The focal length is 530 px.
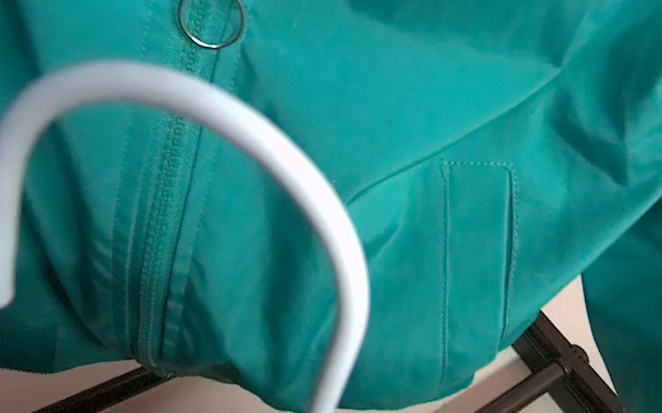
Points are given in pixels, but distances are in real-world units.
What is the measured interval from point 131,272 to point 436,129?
0.383 feet

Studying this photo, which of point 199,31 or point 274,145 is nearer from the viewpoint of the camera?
point 274,145

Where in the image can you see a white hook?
(128,78)

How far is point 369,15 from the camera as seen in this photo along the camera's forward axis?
0.151 metres

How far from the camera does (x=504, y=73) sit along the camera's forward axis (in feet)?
0.497

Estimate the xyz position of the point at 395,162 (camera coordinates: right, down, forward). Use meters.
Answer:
(0.020, -0.013, 0.163)

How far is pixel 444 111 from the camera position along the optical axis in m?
0.157

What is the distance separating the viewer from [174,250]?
0.184 metres

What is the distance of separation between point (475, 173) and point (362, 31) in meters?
0.060

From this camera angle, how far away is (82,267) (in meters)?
0.199

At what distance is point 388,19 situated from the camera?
0.492 ft

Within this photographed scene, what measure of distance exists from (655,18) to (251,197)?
0.421 ft

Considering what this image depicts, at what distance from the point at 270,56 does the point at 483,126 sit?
7.1 cm

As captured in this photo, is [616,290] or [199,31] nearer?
[199,31]

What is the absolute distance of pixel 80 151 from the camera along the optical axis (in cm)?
16.5

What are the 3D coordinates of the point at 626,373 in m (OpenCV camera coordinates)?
(0.120, 0.063, 0.226)

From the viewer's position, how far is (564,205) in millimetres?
177
